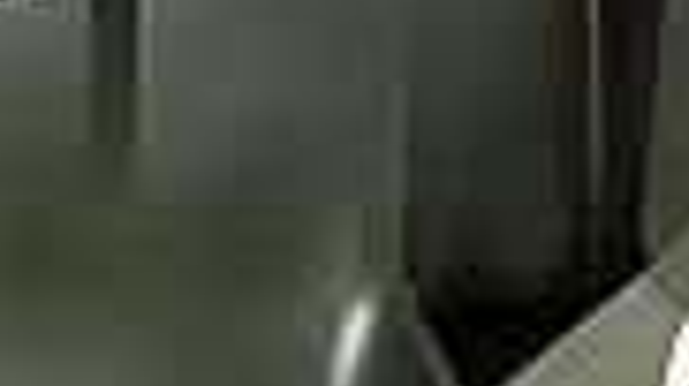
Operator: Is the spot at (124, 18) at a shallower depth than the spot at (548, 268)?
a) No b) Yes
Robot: b) Yes
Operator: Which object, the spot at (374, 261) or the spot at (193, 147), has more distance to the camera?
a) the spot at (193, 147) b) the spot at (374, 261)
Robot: b) the spot at (374, 261)
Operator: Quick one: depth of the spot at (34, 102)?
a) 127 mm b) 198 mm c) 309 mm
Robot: b) 198 mm
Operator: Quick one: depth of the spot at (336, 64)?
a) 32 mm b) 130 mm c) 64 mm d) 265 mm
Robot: d) 265 mm
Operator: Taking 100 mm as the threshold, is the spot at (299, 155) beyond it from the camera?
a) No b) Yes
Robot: b) Yes
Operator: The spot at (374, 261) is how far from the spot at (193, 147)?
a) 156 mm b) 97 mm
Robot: b) 97 mm
